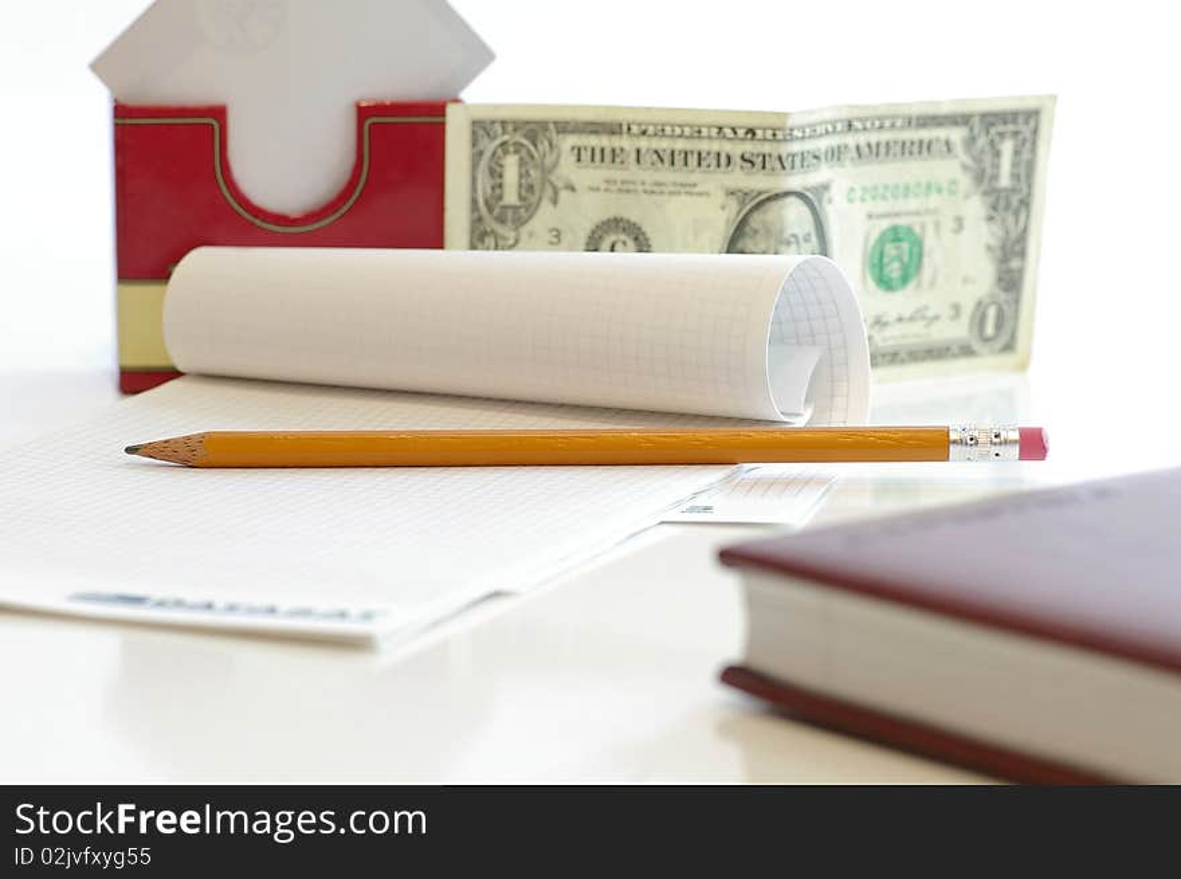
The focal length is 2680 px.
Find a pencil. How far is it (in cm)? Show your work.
Pixel: (601, 447)
Endpoints: (132, 447), (1044, 440)
Size in pixels = sqrt((1044 - 132)**2 + (447 - 440)**2) = 912 px
Physical size ~ 18.7 cm
Distance = focal length * physical size / size in pixels = 2680 * 18.7 / 912 = 55.0 cm
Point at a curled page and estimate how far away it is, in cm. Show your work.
Pixel: (534, 328)
Endpoints: (164, 312), (867, 349)
Size in pixels = sqrt((867 - 164)**2 + (349 - 312)**2) = 704 px
Physical size ~ 15.8 cm
Distance = focal length * physical size / size in pixels = 2680 * 15.8 / 704 = 60.1 cm
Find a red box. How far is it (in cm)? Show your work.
Pixel: (219, 214)
Endpoints: (117, 243), (442, 152)
Size in pixels = sqrt((442 - 117)**2 + (243 - 152)**2) = 337 px
Physical size ~ 8.3 cm
Distance = focal length * physical size / size in pixels = 2680 * 8.3 / 337 = 66.0 cm
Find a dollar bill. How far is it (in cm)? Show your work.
Pixel: (789, 199)
Endpoints: (451, 156), (1036, 236)
Size in pixels = sqrt((1036 - 451)**2 + (236 - 156)**2) = 590 px
Physical size ~ 14.5 cm
Distance = focal length * physical size / size in pixels = 2680 * 14.5 / 590 = 65.9 cm
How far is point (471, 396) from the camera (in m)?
0.613
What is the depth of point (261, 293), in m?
0.629
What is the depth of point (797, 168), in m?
0.644
